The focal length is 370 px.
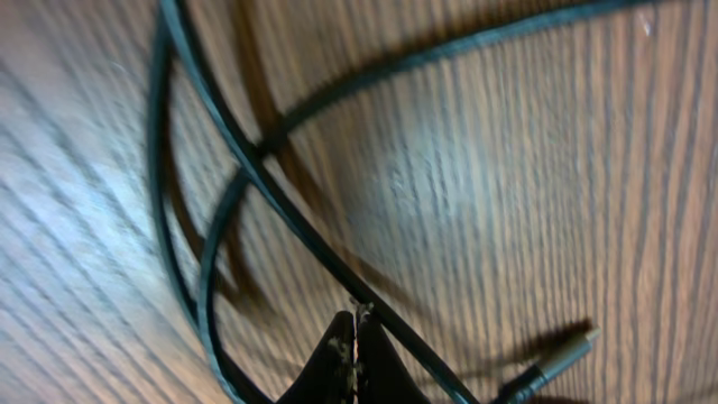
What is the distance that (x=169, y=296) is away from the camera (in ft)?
0.35

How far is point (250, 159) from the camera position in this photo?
90mm

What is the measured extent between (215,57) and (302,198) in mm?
40

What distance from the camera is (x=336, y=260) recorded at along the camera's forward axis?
105 mm

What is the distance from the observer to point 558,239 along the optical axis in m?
0.12

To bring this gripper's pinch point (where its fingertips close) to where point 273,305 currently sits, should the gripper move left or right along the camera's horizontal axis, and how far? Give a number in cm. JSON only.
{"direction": "left", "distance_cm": 2.6}

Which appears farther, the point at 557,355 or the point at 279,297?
the point at 557,355

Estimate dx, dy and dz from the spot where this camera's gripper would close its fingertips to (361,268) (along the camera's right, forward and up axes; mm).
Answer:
(1, 16, 13)

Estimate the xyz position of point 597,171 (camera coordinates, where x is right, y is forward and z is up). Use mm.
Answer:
(71, 109, 9)

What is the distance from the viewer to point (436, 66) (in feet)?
0.30

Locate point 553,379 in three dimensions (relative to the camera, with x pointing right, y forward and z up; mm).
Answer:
(77, 144, -71)

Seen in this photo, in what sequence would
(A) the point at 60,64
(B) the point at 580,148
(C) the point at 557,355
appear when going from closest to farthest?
(A) the point at 60,64, (B) the point at 580,148, (C) the point at 557,355

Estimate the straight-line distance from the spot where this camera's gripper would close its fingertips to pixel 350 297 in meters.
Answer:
0.02

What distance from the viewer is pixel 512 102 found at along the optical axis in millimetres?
97

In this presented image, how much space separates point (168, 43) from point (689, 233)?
16.8cm

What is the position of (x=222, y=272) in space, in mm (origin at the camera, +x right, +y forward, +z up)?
(-40, 106, -20)

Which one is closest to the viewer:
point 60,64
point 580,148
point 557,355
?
point 60,64

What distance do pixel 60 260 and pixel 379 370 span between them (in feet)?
0.31

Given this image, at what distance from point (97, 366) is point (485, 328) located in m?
0.13

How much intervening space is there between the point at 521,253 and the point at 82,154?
0.13m

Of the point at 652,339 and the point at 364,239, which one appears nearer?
the point at 364,239

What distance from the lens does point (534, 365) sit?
137mm

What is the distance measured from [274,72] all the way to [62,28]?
4.5cm

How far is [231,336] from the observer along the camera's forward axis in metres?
0.12

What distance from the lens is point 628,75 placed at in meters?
0.10

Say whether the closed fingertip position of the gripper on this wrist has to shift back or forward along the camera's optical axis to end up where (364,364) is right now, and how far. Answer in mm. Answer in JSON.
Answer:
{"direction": "back", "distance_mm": 27}

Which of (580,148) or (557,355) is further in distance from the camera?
(557,355)
